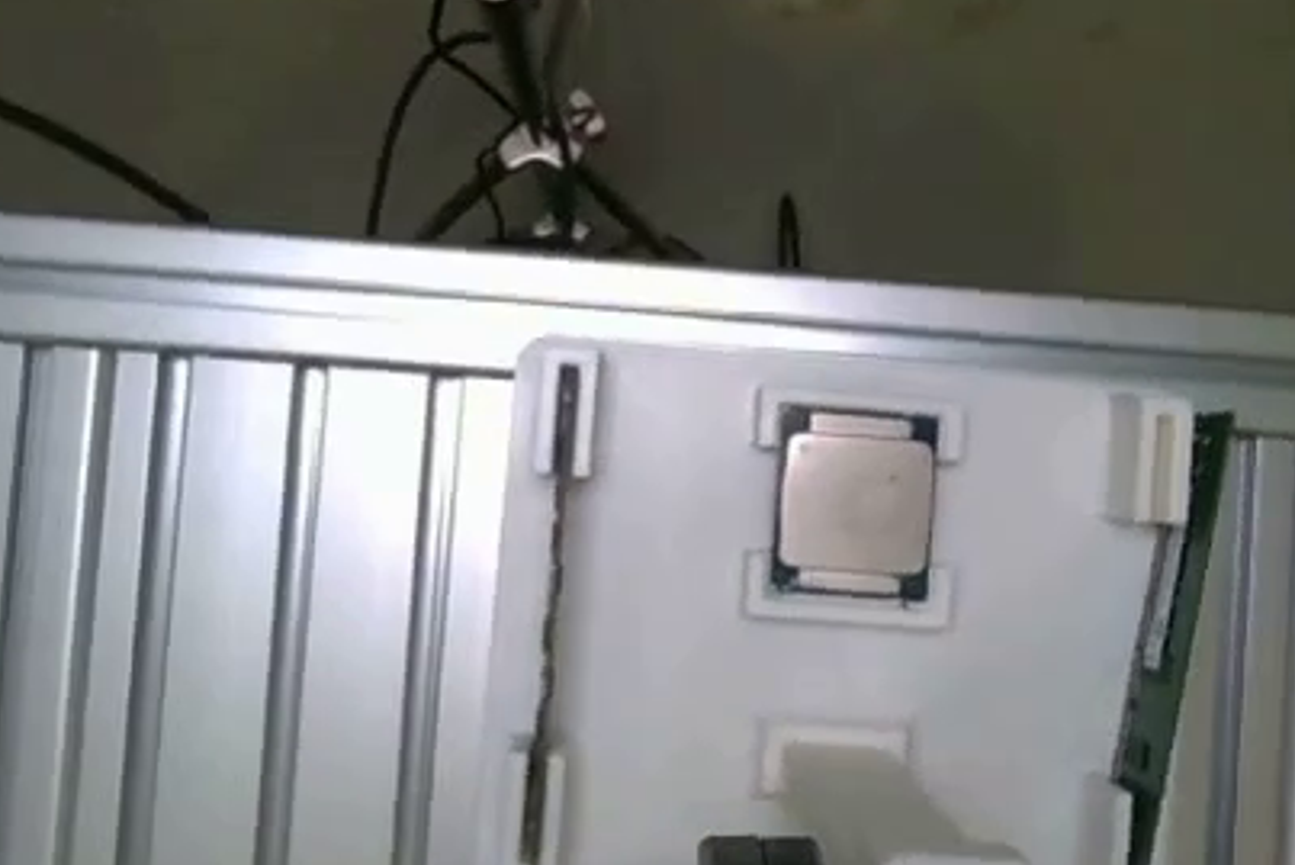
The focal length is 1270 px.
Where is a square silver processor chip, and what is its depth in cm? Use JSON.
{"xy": [853, 471], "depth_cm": 35.2}
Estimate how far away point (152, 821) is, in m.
0.362
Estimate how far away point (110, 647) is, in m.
0.363
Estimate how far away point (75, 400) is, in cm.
36.6
